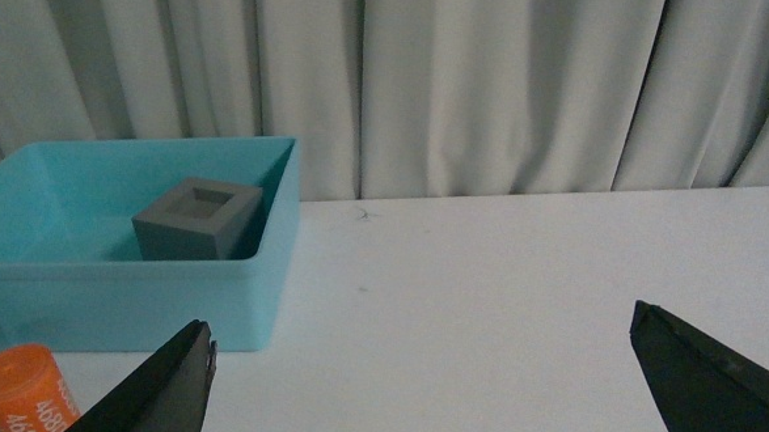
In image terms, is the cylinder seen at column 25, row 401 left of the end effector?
Yep
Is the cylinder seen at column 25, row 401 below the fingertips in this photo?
Yep
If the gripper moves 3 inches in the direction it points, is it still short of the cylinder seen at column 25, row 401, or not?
Yep
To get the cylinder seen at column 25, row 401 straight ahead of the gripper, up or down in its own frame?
Down
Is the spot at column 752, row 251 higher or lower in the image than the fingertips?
Higher
